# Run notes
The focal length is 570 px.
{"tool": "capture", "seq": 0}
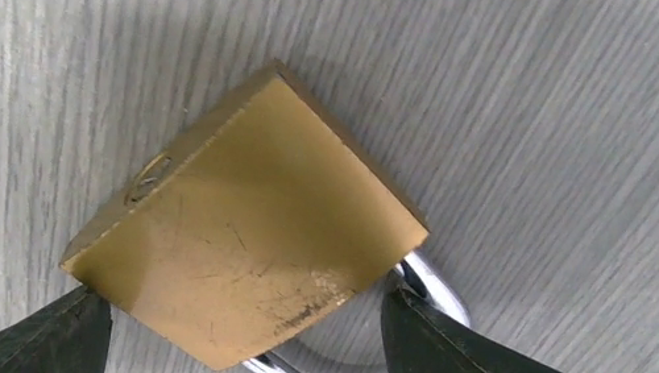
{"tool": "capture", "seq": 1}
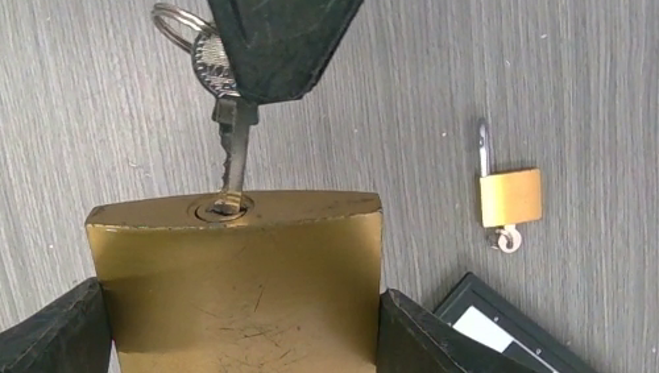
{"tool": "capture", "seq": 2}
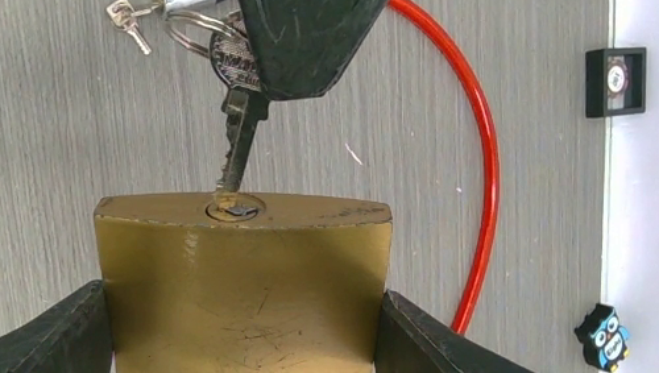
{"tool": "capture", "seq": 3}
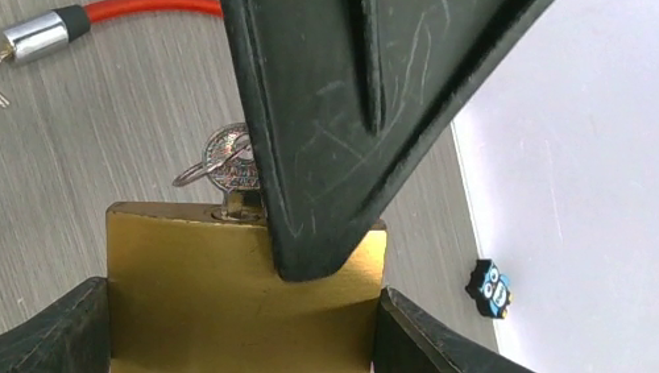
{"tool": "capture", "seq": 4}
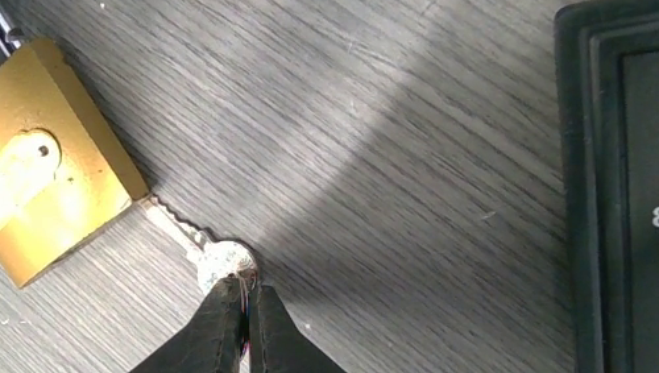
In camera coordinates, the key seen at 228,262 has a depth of 151 millimeters.
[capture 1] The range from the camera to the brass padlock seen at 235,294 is 128 millimeters.
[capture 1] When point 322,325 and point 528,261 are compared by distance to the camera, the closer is point 322,325.
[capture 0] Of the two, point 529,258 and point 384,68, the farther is point 529,258.
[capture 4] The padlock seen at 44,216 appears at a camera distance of 148 millimeters.
